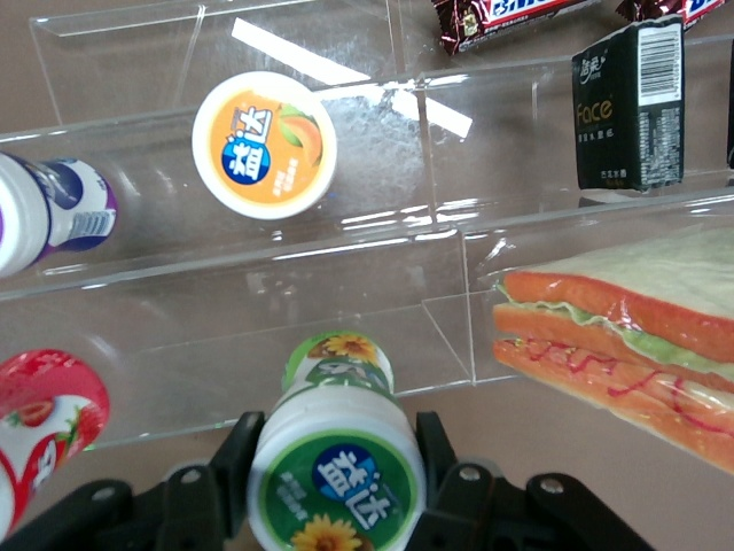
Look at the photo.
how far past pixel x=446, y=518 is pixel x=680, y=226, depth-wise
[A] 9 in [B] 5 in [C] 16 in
[B]

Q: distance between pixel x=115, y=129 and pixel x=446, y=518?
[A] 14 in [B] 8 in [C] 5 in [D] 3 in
[A]

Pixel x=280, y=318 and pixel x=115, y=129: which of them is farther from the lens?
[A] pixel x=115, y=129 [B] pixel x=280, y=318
[A]

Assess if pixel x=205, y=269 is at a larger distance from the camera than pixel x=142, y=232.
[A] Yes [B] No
[B]

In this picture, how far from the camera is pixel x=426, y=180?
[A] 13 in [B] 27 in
[A]

